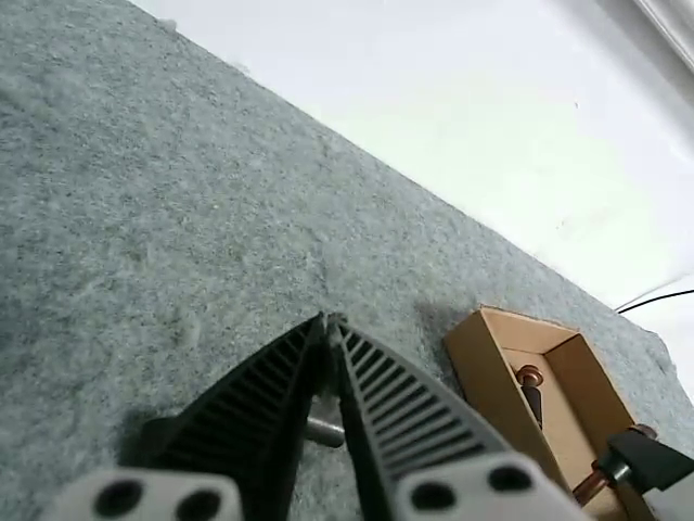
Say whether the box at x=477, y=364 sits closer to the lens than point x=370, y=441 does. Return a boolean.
false
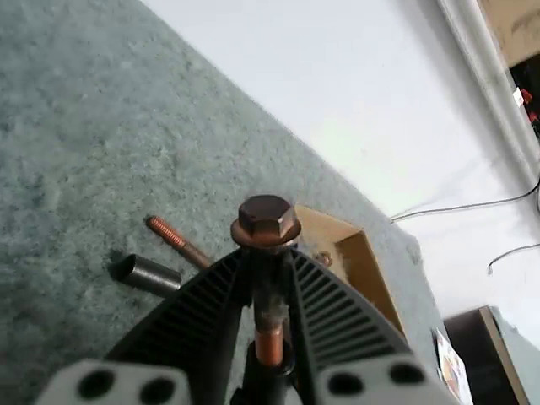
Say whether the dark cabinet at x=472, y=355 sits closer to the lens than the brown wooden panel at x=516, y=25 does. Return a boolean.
false
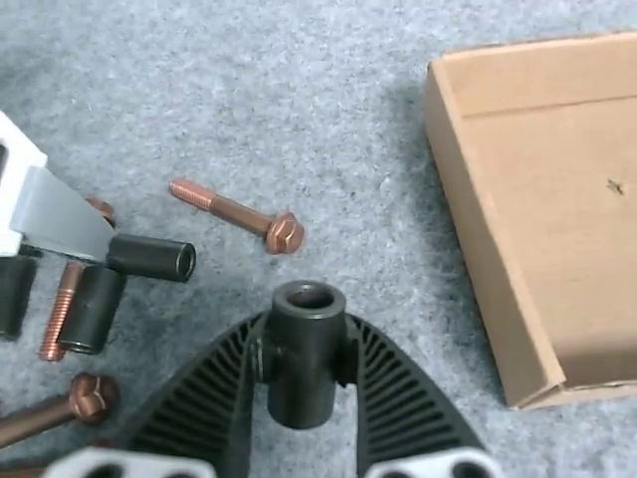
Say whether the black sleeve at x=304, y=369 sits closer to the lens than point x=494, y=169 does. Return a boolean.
true
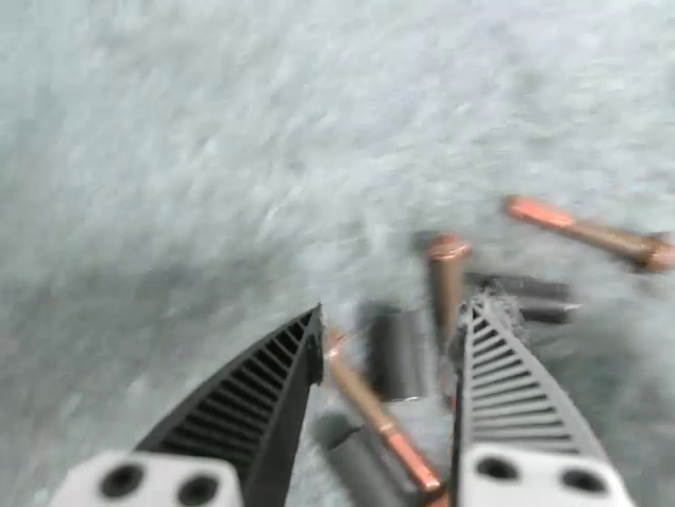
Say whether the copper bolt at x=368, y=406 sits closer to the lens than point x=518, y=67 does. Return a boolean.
true
